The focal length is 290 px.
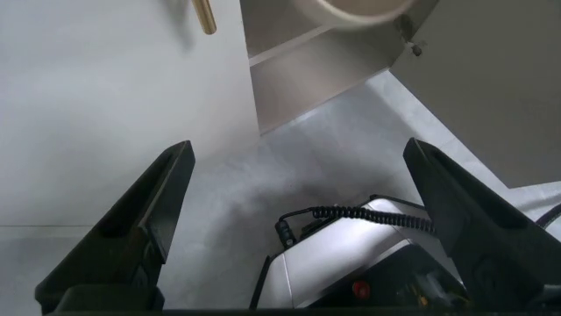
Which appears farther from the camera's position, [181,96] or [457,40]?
[457,40]

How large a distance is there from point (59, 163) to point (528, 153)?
2.391 ft

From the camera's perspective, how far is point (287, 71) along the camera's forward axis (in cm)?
64.8

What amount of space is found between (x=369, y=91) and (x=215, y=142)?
47.9cm

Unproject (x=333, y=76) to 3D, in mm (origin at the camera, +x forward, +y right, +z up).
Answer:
(656, 121, 192)

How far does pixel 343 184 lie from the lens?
73.4 centimetres

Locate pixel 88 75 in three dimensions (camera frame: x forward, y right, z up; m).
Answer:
(0.231, -0.157, 0.069)

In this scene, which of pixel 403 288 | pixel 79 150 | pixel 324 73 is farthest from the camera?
pixel 324 73

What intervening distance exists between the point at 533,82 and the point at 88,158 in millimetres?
636

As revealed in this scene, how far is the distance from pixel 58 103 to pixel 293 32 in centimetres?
26.9

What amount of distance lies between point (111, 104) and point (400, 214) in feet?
1.508

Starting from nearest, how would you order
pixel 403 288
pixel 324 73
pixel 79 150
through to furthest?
pixel 79 150 → pixel 403 288 → pixel 324 73

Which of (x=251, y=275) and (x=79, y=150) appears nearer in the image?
(x=79, y=150)

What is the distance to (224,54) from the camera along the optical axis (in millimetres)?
297

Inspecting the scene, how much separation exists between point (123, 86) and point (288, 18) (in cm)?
22.5

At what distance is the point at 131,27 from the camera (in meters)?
0.212

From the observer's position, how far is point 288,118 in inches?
24.89

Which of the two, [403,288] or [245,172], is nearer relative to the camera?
[403,288]

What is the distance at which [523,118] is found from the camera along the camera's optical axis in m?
0.480

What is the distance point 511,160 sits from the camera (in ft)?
1.808

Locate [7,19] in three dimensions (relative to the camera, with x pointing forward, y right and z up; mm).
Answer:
(164, -159, 82)

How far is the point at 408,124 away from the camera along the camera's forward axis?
2.534ft

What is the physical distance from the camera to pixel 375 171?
744 millimetres
